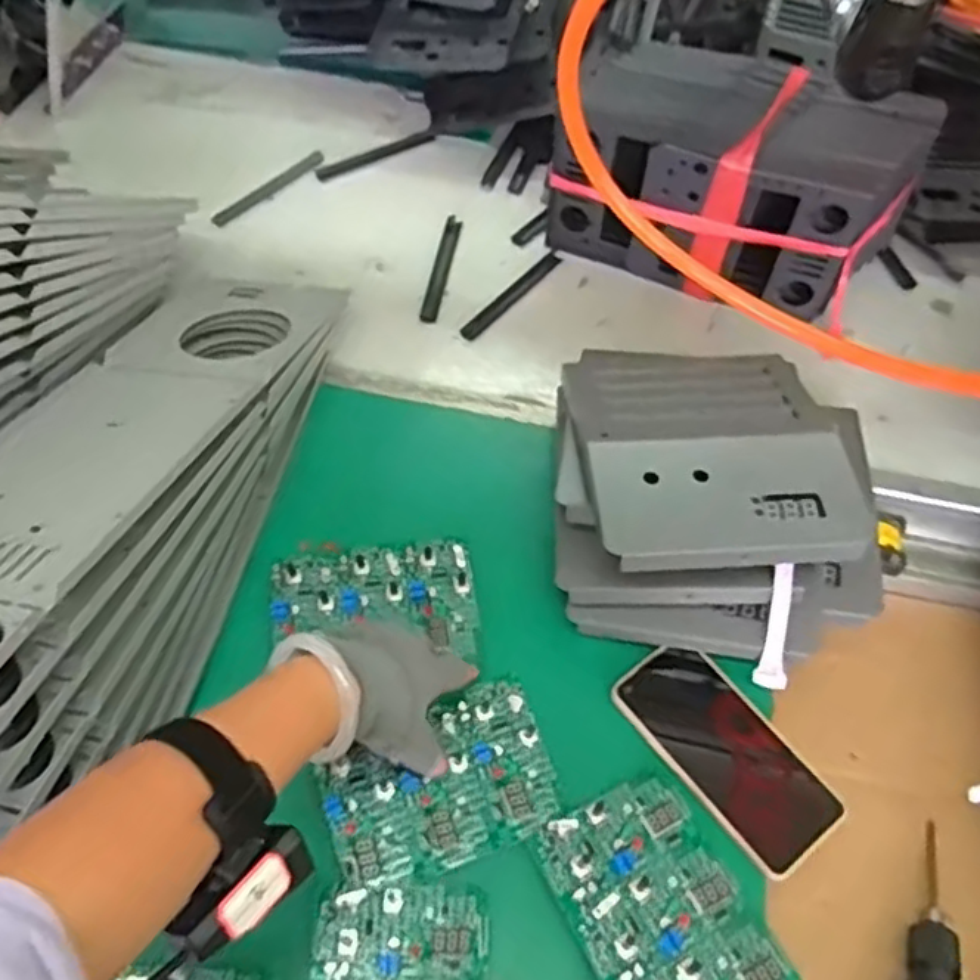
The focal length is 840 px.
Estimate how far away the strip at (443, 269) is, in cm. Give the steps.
Opposite edges: (455, 218), (426, 323)
True span ≈ 11.0 cm
Span in pixels = √((455 − 426)² + (323 − 218)²) = 109 px
Distance = focal length × true span / span in pixels = 840 × 11.0 / 109 = 84.8 cm
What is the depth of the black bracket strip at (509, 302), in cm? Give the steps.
Opposite edges: (463, 338), (557, 256)
True span ≈ 12.3 cm
Span in pixels = √((557 − 463)² + (338 − 256)²) = 125 px
Distance = focal length × true span / span in pixels = 840 × 12.3 / 125 = 82.7 cm
